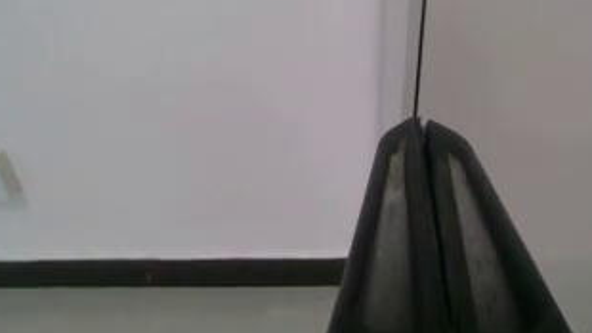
What's the z-distance of pixel <518, 23> from the camera?
That's 14.7 inches.
Distance from camera to pixel <37, 180> minus distance to pixel <136, 0>: what is it?
It's 6.9 inches farther away.
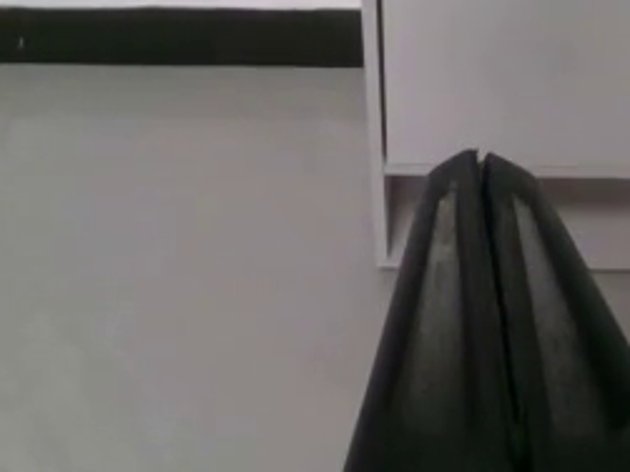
What's the z-distance of pixel <56, 305> from the camera?
That's 25.6 inches.
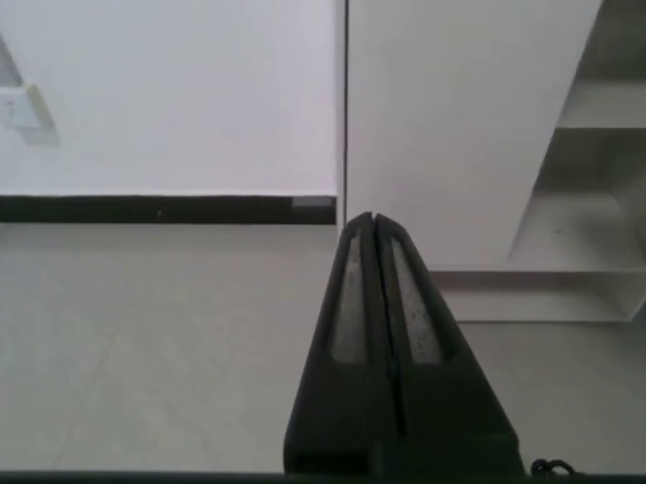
What's the z-distance of pixel <135, 170> from the camera?
That's 30.4 inches.
